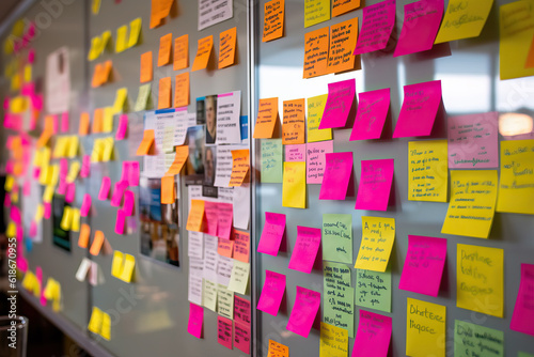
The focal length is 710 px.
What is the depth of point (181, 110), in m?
1.267
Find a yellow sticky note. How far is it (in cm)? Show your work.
Pixel: (471, 203)
Edge pixels: (464, 234), (478, 170)
Size in pixels = √((478 − 464)² + (234 − 170)²) = 66 px
Actual size ≈ 7.5 cm
Distance = focal length × actual size / size in pixels = 710 × 7.5 / 66 = 80.7 cm
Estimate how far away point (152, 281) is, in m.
1.377
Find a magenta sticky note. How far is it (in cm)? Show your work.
Pixel: (423, 265)
Edge pixels: (418, 293), (429, 237)
Size in pixels = √((429 − 418)² + (293 − 237)²) = 57 px
Actual size ≈ 6.8 cm
Distance = focal length × actual size / size in pixels = 710 × 6.8 / 57 = 84.7 cm
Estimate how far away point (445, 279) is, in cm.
83.8
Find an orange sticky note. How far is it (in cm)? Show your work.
Pixel: (266, 119)
Edge pixels: (262, 138), (270, 98)
Size in pixels = √((270 − 262)² + (138 − 98)²) = 41 px
Actual size ≈ 6.0 cm
Distance = focal length × actual size / size in pixels = 710 × 6.0 / 41 = 103.9 cm
